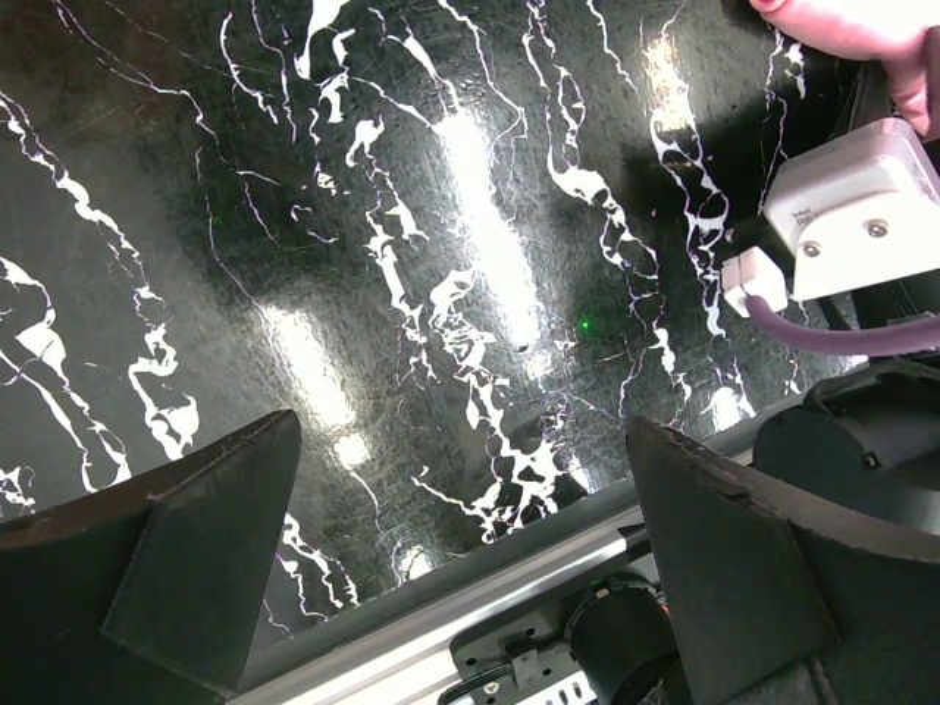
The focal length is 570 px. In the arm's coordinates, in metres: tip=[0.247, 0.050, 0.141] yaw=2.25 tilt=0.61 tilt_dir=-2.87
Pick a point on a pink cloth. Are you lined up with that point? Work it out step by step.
Pink cloth: at (883, 30)
Going straight down, the gripper lands at: (392, 315)
Offset right in the picture ≈ 0.221 m
Offset up in the picture ≈ 0.130 m
Picture right, in the arm's axes = (cos(yaw), sin(yaw)) = (cos(2.25), sin(2.25)) = (-0.628, 0.778)
Picture up, in the arm's axes = (-sin(yaw), cos(yaw)) = (-0.778, -0.628)
Move = offset right × picture right + offset up × picture up = 0.221 × (-0.628, 0.778) + 0.130 × (-0.778, -0.628) = (-0.240, 0.090) m
Target = tip + move = (0.247, 0.050) + (-0.240, 0.090) = (0.007, 0.140) m
Distance to move = √((-0.240)² + 0.090²) = 0.256 m
Lined up (within 0.02 m)? 0.256 ≥ 0.02, so no
